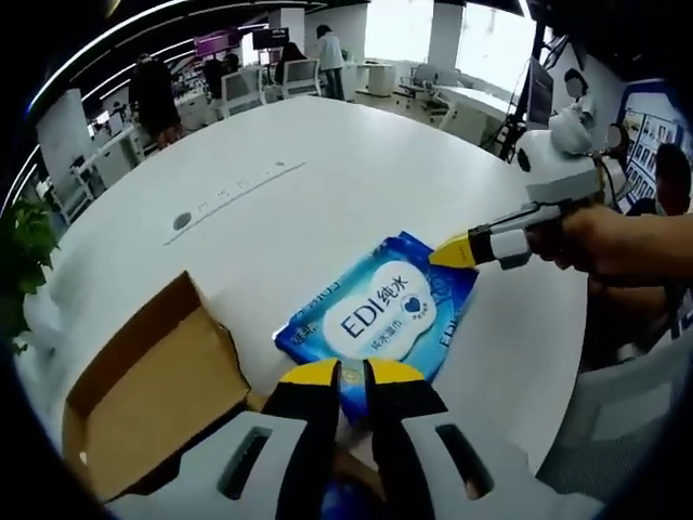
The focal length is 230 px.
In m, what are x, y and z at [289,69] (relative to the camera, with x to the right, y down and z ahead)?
(-0.756, -2.194, 1.906)

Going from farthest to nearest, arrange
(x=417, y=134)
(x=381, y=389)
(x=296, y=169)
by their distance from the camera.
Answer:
(x=417, y=134)
(x=296, y=169)
(x=381, y=389)

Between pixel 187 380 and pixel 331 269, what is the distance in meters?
0.198

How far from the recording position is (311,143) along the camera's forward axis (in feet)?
1.536

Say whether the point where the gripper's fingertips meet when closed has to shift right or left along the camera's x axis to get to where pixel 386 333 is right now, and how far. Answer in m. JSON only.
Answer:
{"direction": "right", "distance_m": 0.028}

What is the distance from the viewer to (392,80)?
3641 mm

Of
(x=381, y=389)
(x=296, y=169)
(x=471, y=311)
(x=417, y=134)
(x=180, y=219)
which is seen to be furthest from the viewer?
(x=417, y=134)

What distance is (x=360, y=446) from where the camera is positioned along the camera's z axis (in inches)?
5.71

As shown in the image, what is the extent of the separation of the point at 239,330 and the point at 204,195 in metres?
0.287

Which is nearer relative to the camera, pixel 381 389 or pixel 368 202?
pixel 381 389

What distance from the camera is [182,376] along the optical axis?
0.149 m

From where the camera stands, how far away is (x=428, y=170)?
411mm

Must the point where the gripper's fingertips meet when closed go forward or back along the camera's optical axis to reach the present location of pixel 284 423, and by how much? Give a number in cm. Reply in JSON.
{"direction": "back", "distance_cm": 7.1}

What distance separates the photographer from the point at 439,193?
36.2 cm

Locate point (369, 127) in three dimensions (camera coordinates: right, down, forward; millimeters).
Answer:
(41, -356, 548)

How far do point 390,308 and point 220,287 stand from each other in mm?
193

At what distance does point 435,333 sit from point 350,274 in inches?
3.73

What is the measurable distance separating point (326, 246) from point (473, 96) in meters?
2.139

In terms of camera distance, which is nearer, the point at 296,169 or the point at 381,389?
the point at 381,389

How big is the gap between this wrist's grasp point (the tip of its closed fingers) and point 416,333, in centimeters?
8.2

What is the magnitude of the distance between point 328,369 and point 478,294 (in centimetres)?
21.4

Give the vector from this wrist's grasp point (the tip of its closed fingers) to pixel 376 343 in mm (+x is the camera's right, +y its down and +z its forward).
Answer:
(20, 18, 51)

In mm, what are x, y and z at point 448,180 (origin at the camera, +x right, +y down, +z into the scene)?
(179, -150, 393)

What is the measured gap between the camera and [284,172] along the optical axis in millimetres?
384

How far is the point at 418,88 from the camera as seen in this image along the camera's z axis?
3.226 meters

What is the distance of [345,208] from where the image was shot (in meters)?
0.324

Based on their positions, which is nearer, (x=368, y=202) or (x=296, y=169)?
(x=368, y=202)
